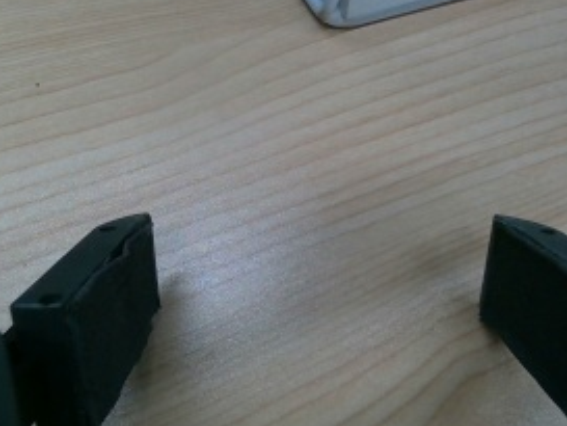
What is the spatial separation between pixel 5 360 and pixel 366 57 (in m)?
0.166

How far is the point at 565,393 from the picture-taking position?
0.261 feet

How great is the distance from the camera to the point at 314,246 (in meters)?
0.143

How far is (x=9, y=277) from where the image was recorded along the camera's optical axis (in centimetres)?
13.0

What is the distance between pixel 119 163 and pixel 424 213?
0.342 ft

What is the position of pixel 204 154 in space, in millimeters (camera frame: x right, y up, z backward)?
(-27, 20, -157)

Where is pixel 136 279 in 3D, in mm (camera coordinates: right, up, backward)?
(-29, -13, -88)

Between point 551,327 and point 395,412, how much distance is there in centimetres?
5.5

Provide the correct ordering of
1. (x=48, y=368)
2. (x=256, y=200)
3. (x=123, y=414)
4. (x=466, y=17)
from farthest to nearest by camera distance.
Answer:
(x=466, y=17) > (x=256, y=200) > (x=123, y=414) > (x=48, y=368)

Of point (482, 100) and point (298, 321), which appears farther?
point (482, 100)

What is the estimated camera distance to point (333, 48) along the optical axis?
0.608 feet

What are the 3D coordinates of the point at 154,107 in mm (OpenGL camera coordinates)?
(-47, 39, -164)

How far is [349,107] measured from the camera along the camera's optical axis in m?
0.171

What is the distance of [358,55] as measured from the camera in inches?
7.28

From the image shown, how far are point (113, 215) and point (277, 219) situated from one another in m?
0.052

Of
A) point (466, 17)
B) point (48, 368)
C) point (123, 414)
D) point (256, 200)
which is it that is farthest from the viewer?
point (466, 17)

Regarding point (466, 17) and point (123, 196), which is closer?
point (123, 196)

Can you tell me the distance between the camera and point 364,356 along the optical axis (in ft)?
0.421

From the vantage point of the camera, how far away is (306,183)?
15.4 cm

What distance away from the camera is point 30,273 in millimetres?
131

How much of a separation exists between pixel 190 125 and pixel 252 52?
0.043 metres

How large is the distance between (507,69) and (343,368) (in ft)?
0.464
